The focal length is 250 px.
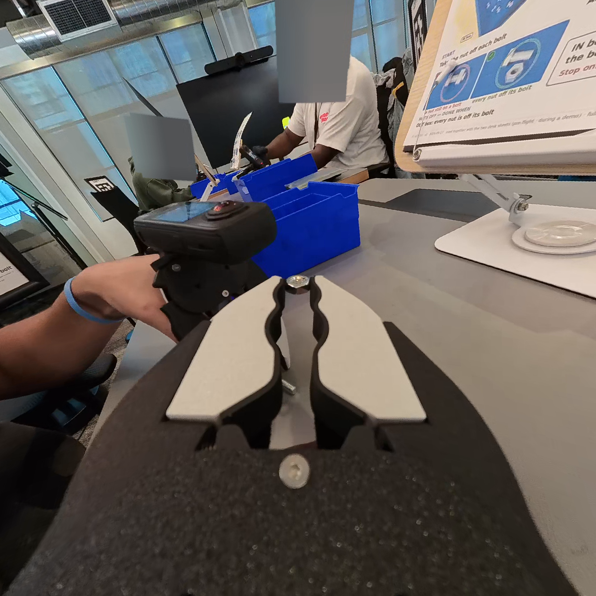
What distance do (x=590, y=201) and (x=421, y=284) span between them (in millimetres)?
271

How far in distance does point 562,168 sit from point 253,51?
4.181 meters

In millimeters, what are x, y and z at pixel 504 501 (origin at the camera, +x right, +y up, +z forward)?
(40, -40, 49)

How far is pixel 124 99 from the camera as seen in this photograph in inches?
155.01

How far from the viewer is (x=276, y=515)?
0.043 meters

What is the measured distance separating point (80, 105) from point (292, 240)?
550.8cm

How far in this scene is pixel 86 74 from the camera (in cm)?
367.9

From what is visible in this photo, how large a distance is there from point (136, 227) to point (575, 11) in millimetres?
355

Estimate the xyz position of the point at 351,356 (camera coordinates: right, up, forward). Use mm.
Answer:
(17, -19, 80)

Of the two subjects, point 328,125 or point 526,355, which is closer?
point 526,355

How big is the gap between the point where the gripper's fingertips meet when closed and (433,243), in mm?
321

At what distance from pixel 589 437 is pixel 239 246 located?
0.230m

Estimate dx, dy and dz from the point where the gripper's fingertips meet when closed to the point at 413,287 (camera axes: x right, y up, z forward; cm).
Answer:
(14.4, 0.3, 16.6)

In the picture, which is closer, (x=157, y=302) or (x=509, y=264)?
(x=157, y=302)

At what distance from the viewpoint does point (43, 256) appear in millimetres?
3747

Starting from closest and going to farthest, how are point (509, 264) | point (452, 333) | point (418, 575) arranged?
point (418, 575) → point (452, 333) → point (509, 264)

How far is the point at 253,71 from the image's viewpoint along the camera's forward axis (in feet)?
10.561

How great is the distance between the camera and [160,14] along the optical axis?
3.194 meters

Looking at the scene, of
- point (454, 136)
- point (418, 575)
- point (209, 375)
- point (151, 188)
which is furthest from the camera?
point (151, 188)

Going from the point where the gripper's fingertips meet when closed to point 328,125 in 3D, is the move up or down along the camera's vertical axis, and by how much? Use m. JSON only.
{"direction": "up", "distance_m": 0.757}

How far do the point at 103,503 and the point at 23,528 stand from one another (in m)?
0.355

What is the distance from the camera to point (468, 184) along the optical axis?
1.744 feet

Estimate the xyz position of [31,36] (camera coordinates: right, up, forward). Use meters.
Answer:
(-3.005, 2.949, 2.823)

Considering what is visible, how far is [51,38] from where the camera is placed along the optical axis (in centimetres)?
289.3

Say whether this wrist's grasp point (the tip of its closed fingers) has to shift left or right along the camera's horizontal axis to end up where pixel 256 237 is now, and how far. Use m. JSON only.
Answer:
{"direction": "left", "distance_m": 0.023}

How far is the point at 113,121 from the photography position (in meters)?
3.993
